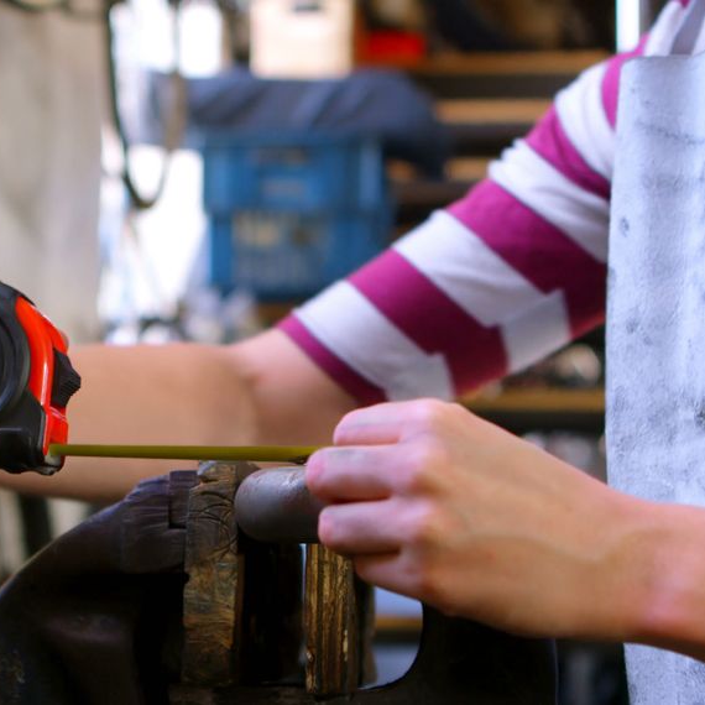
Prompt: will need to grip the wooden block in vise at column 212, row 576, how wide is it
Reply in plain English.
Response: Something like 22 mm.

Prompt: What would the wooden block in vise at column 212, row 576 measure tip to tip? Reply in plain English.
Response: Looks like 90 mm.

Prompt: Estimate how far from the lens the tape measure at column 14, row 380 is. Reply in plain English.
Response: Maybe 821 mm.

